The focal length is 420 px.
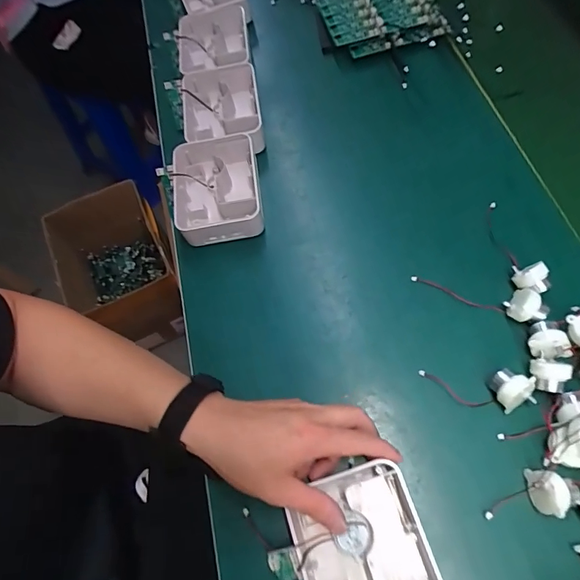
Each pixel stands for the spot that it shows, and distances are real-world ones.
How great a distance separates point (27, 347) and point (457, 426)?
38.9 centimetres

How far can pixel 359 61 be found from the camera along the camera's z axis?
0.583 m

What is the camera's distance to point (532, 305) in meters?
0.395

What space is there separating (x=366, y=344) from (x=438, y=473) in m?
0.133

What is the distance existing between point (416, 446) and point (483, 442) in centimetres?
5.8

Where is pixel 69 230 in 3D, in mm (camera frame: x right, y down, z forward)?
(-596, -161, 1131)

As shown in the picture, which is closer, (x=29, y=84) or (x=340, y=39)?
(x=340, y=39)

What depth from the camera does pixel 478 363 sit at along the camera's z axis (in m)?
0.407

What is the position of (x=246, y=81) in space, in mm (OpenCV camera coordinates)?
(-59, -285, 572)

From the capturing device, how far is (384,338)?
428 mm

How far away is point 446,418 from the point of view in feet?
1.289

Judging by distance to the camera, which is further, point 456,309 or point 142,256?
point 142,256

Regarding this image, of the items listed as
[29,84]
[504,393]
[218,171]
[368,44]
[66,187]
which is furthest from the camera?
[66,187]

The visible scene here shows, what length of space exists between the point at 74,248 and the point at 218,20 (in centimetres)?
79.3

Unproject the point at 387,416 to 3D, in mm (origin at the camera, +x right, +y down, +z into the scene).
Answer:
(94, 122, 405)

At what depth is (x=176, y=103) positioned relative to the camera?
56.4cm

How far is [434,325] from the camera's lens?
0.430 meters

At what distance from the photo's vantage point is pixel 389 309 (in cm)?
44.3

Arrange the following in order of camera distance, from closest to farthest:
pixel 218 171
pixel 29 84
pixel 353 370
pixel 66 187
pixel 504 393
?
pixel 504 393, pixel 353 370, pixel 218 171, pixel 29 84, pixel 66 187

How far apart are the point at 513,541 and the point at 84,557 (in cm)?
40.6

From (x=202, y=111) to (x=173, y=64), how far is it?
119 millimetres

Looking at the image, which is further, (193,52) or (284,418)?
(193,52)

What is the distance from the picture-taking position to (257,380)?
17.46 inches
